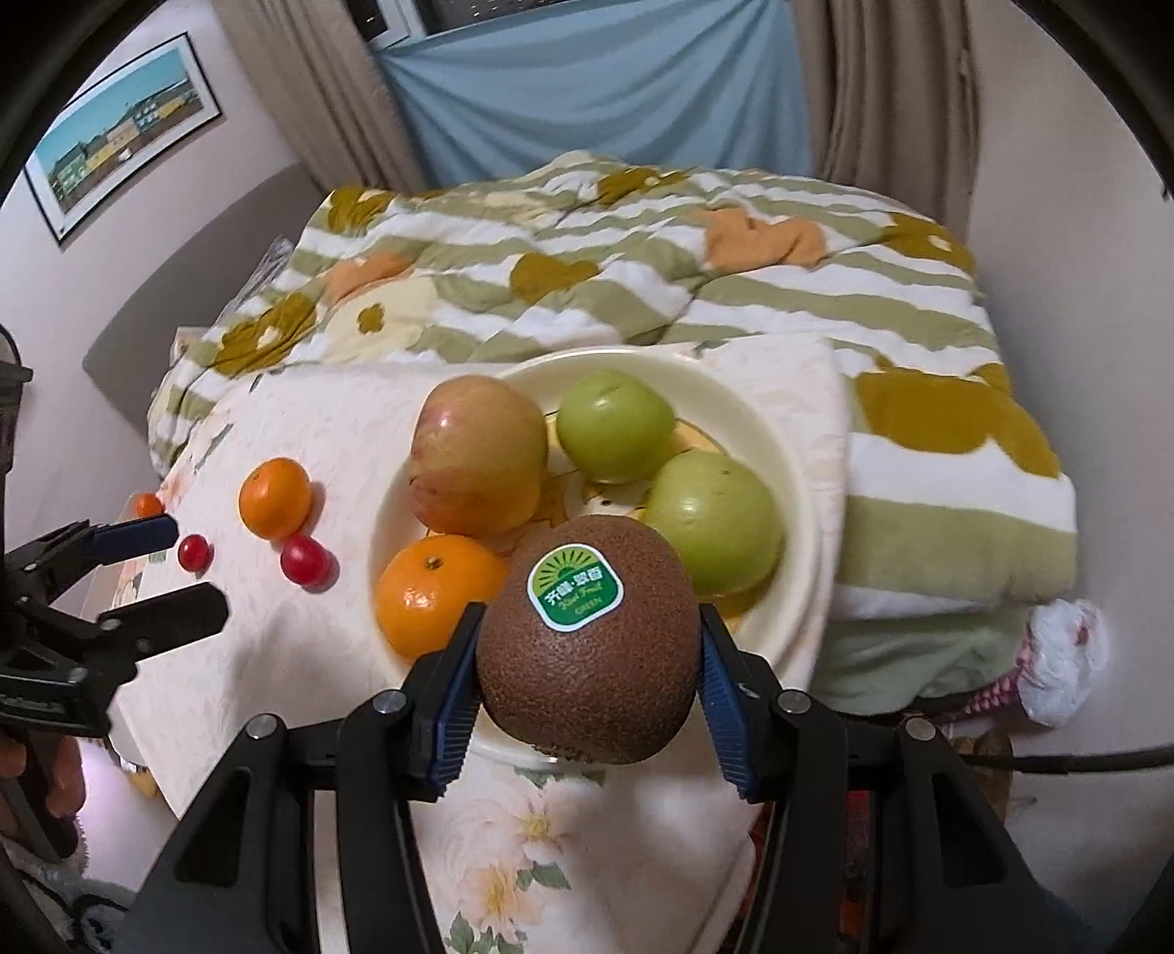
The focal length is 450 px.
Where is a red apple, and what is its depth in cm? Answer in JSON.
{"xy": [478, 456], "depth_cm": 16.5}
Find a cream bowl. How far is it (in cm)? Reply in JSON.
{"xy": [778, 434], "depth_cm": 17.7}
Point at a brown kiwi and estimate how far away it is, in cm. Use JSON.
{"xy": [588, 639], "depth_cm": 8.5}
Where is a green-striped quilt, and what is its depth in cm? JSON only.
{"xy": [734, 257], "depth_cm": 60.6}
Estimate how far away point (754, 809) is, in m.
0.122
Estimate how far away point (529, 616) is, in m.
0.089
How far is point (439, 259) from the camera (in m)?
0.819
